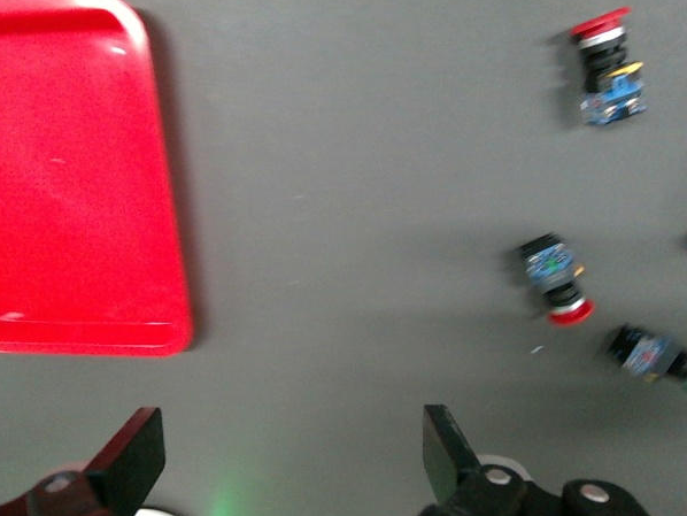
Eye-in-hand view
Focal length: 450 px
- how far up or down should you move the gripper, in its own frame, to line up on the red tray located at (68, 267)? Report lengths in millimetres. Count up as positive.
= 35
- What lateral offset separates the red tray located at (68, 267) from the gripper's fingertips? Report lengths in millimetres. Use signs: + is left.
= 259
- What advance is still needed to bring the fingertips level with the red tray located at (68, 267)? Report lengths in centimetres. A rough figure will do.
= 31
